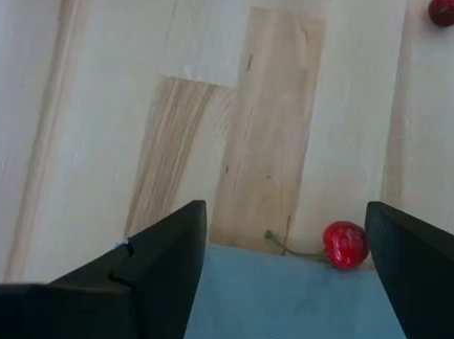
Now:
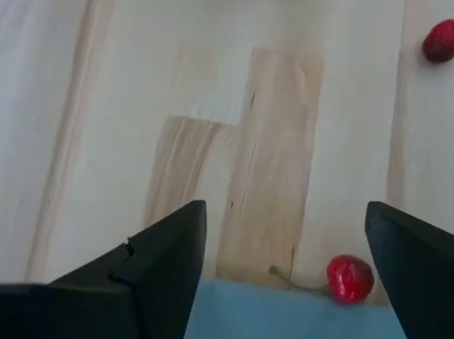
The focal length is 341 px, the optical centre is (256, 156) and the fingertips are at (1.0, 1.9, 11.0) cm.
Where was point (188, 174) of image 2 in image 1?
[181, 138]
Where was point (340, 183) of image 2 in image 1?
[338, 150]
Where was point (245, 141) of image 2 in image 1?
[242, 105]
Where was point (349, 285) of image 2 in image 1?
[345, 251]
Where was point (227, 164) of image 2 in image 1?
[222, 129]
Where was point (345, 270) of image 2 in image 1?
[341, 236]
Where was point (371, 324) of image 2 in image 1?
[365, 294]
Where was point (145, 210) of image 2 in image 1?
[136, 177]
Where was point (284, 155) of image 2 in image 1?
[281, 121]
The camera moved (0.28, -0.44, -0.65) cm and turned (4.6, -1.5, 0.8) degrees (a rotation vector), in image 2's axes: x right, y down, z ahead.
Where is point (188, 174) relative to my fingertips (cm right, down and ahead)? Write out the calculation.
Same point in image 1: (181, 138)
Lens distortion: small
With the camera's turn undone = (181, 138) rotated by (-4.6, 1.5, -0.8) degrees = (190, 166)
Shift in y = 166 - 174 = -8 px, too small to triangulate
Depth: about 19.0 cm
Right of the camera = (x - centre x) * depth / focal length = (188 - 256) * 19.0 / 341 = -3.8 cm
Down from the camera = (y - centre y) * depth / focal length = (174 - 156) * 19.0 / 341 = 1.0 cm
Offset = (right, down, depth) - fingertips = (-3.8, 1.0, 19.0) - (1.0, 1.9, 11.0) = (-4.8, -0.9, 8.0) cm
Between the fingers? no
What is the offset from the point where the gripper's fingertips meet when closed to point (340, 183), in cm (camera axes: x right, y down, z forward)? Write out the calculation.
Same point in image 1: (338, 150)
Lens distortion: small
With the camera's turn undone = (338, 150) rotated by (-4.6, 1.5, -0.8) degrees = (348, 176)
Shift in x = 348 - 340 = 8 px, too small to triangulate
Depth: about 19.1 cm
Right of the camera = (x - centre x) * depth / focal length = (340 - 256) * 19.1 / 341 = 4.7 cm
Down from the camera = (y - centre y) * depth / focal length = (183 - 156) * 19.1 / 341 = 1.5 cm
Offset = (right, down, depth) - fingertips = (4.7, 1.5, 19.1) - (1.0, 1.9, 11.0) = (3.7, -0.4, 8.1) cm
Between the fingers? no
